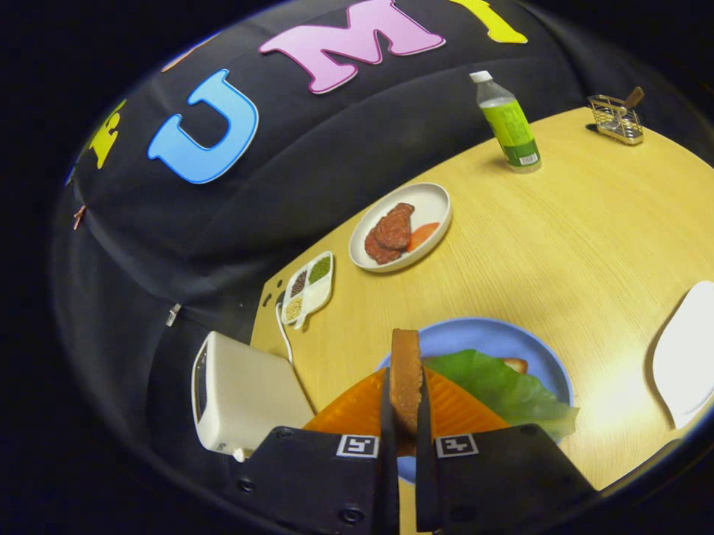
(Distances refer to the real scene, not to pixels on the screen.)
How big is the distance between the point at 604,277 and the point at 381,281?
306 millimetres

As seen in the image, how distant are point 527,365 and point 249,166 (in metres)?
0.673

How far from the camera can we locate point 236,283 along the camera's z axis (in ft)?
2.751

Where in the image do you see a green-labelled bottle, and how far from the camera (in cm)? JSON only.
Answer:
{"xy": [509, 122], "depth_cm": 22.6}

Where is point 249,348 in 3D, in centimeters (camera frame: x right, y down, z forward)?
(-17.7, 14.2, 34.2)

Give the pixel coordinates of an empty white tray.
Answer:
(695, 364)

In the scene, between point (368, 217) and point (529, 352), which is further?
point (368, 217)

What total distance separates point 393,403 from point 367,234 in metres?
0.388

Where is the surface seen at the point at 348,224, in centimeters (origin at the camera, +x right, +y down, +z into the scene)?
(-2.4, -12.2, 59.2)

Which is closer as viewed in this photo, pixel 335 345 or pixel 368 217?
pixel 335 345

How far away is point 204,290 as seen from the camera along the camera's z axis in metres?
0.819

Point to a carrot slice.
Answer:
[422,236]

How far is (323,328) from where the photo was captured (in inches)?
16.00

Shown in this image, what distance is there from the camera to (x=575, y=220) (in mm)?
200

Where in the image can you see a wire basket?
[617, 117]

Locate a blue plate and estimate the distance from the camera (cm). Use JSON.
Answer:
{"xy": [491, 338], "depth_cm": 19.2}

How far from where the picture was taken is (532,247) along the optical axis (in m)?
0.228

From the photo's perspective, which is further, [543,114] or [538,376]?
[543,114]

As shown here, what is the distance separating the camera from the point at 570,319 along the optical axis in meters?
0.156

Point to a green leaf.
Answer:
(502, 386)

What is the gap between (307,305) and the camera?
46.4 centimetres

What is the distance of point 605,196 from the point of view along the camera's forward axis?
0.569 ft

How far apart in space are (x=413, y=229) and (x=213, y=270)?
74.8cm
